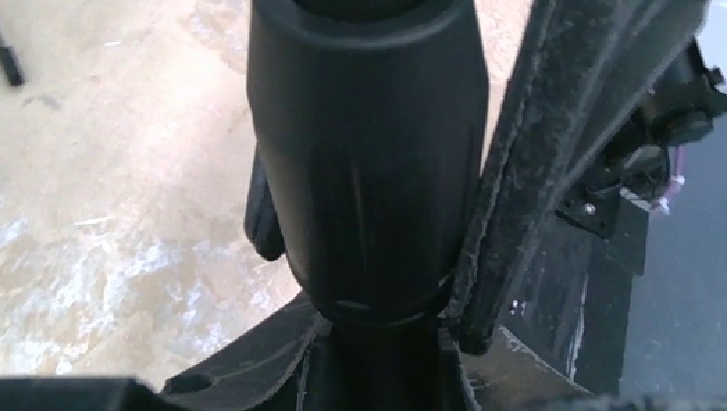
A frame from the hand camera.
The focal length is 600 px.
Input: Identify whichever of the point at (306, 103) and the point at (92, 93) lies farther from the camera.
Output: point at (92, 93)
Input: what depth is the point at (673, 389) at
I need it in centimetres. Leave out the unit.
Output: 48.7
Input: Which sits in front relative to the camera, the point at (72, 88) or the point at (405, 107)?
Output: point at (405, 107)
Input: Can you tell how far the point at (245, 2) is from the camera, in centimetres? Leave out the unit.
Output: 43.2
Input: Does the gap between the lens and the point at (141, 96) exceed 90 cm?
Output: no
